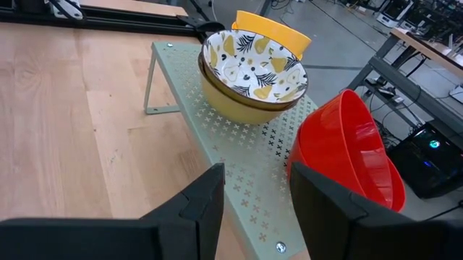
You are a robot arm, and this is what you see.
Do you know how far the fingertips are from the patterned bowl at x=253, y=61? 0.200 meters
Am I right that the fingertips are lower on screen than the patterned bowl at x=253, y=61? yes
